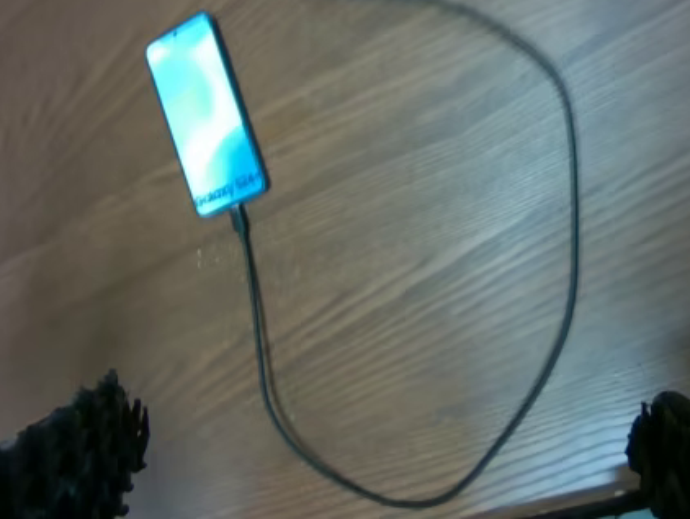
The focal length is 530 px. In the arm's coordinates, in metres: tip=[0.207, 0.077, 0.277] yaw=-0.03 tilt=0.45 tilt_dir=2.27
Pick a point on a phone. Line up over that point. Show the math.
Phone: pixel (200, 99)
Spot straight below the gripper: (530, 233)
Gap right in the picture ≈ -0.270 m
Gap up in the picture ≈ 0.100 m
Picture right, in the arm's axes = (cos(yaw), sin(yaw)) = (cos(-0.03), sin(-0.03)) = (1.000, -0.030)
Picture up, in the arm's axes = (-sin(yaw), cos(yaw)) = (0.030, 1.000)
Move = gap right * picture right + gap up * picture up = -0.270 * (1.000, -0.030) + 0.100 * (0.030, 1.000) = (-0.267, 0.108) m
New position = tip + move = (0.207, 0.077) + (-0.267, 0.108) = (-0.060, 0.185) m
Distance to move = sqrt((-0.267)^2 + 0.108^2) = 0.288 m
Lined up before the move (within 0.02 m)? 0.288 >= 0.02, so no
